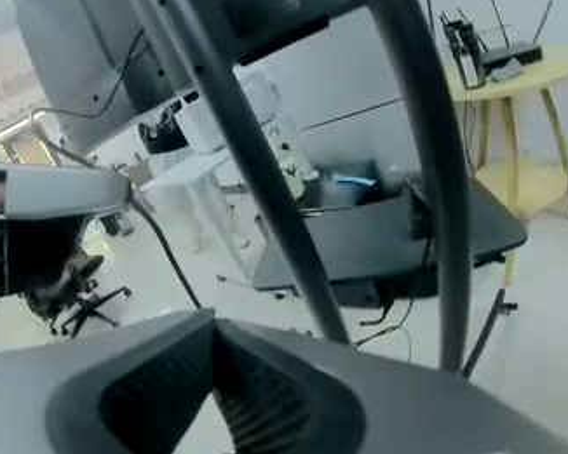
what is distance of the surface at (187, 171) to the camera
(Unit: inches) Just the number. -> 43
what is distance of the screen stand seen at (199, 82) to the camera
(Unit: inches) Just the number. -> 10
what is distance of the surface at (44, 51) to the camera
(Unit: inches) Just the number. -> 14
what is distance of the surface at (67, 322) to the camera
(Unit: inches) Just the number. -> 63
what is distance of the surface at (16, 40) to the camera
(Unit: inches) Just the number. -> 61
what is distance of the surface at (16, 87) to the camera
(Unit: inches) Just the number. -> 92
